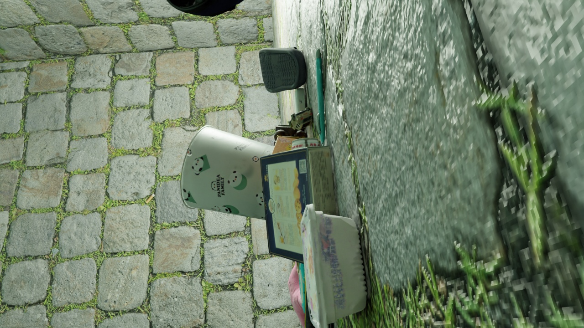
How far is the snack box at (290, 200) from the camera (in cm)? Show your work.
Edges: (293, 150), (304, 262)
Real span across the view ≈ 18.8 cm
Span in pixels = √((304 − 293)² + (262 − 150)²) = 113 px
Focal length ≈ 420 px
Depth = focal length × real span / span in pixels = 420 × 18.8 / 113 = 69.9 cm
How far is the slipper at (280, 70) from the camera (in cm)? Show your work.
Edges: (261, 69), (306, 69)
Real span across the view ≈ 11.0 cm
Span in pixels = 306 − 261 = 45 px
Depth = focal length × real span / span in pixels = 420 × 11.0 / 45 = 102.7 cm
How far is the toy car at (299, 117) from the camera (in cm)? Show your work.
Edges: (289, 124), (312, 113)
Real span across the view ≈ 5.5 cm
Span in pixels = √((312 − 289)² + (124 − 113)²) = 25 px
Depth = focal length × real span / span in pixels = 420 × 5.5 / 25 = 92.4 cm
